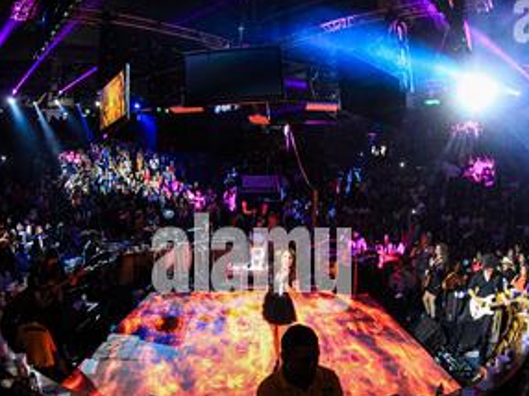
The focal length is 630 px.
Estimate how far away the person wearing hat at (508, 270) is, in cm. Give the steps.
Edges: (507, 255), (508, 282)
Physical size ≈ 37.7 cm
Size in pixels = sqrt((508 - 507)^2 + (282 - 255)^2) = 27 px
Distance = focal length * physical size / size in pixels = 630 * 37.7 / 27 = 879.7 cm
